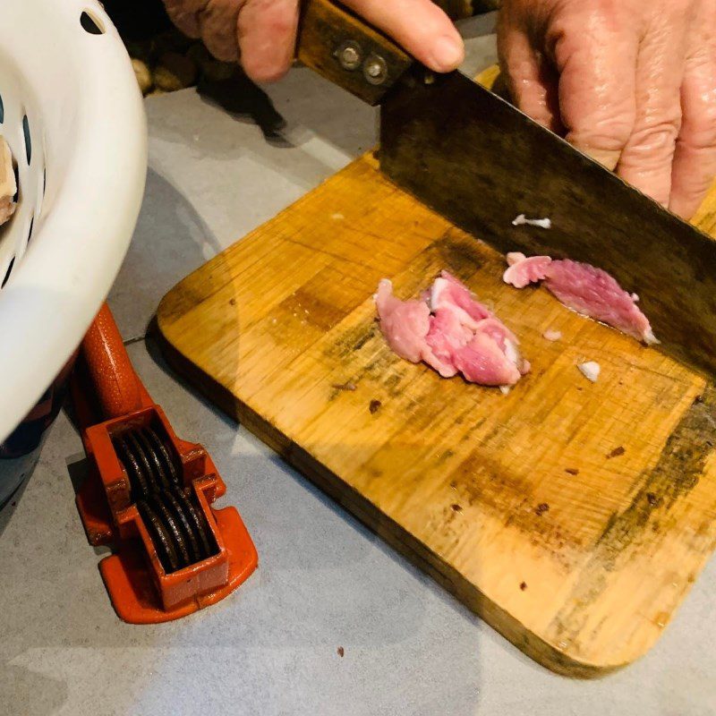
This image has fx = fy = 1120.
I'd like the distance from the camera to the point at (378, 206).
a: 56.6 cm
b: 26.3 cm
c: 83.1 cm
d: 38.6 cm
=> a
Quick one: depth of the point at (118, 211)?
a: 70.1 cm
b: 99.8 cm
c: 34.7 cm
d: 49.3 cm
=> c
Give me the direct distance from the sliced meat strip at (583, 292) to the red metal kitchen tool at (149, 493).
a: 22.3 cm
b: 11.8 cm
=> a
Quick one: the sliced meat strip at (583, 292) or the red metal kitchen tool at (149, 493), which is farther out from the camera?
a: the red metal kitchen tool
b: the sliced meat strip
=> b
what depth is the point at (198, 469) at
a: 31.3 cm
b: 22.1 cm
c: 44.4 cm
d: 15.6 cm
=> c
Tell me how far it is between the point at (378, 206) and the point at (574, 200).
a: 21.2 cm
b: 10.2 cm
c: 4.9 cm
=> b
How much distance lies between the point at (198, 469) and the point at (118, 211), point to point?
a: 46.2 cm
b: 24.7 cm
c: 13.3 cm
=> c
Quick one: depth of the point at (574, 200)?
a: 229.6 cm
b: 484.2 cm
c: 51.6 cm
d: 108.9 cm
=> c
